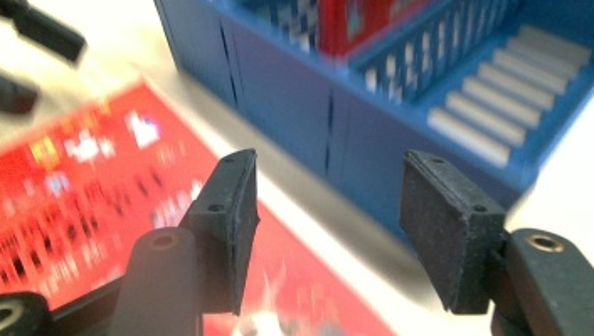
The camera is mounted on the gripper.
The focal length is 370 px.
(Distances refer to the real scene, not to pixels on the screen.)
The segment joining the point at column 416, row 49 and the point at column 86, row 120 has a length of 0.211 metres.
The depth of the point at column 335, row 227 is 0.212 metres.
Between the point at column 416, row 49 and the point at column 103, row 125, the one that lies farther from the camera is the point at column 103, row 125.
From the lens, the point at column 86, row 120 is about 0.238 metres away.
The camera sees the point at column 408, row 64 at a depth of 0.207 metres.
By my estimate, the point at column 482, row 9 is 0.243 metres from the camera.
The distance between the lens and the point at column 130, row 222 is 0.190 metres.
